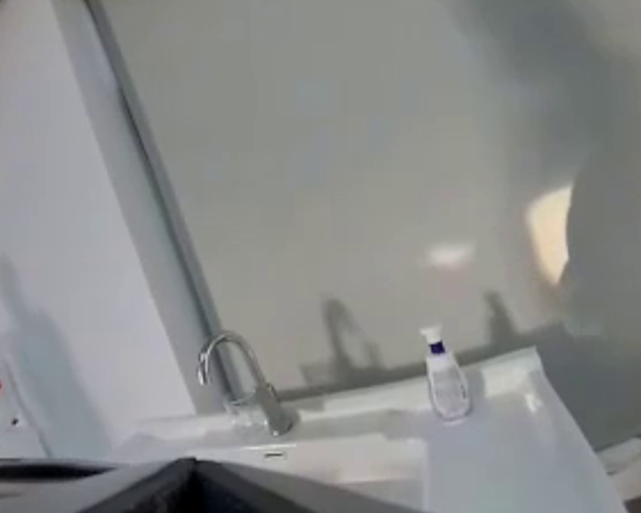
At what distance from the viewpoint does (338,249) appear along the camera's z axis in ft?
2.635

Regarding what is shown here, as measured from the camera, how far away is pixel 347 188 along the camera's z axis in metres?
0.787

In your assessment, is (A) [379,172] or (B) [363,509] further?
(A) [379,172]

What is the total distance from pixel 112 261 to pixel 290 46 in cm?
70.6

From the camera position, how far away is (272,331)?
856mm

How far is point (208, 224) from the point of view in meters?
0.877

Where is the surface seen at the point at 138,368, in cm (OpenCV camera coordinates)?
(-48.6, 30.6, 81.2)

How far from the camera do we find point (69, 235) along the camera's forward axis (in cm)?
83.0

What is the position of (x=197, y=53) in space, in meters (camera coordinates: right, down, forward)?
(-0.301, -0.564, 0.840)

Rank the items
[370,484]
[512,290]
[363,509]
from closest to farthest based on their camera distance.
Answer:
[363,509], [370,484], [512,290]

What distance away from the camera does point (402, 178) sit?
75.9 centimetres

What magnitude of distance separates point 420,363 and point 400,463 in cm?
27.6

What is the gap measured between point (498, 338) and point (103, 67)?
51.47 inches

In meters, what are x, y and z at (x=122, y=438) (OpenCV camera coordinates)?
(-0.601, 0.584, 0.869)

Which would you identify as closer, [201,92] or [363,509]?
[363,509]

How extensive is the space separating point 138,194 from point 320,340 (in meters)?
0.620

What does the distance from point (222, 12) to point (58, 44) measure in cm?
52.4

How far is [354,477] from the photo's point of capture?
1.823ft

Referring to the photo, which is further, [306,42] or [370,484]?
[306,42]

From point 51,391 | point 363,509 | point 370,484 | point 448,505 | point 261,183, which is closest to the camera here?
point 363,509

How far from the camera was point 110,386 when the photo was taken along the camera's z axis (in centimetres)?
85.2

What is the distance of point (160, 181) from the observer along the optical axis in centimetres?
90.3

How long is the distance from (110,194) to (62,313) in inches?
17.99
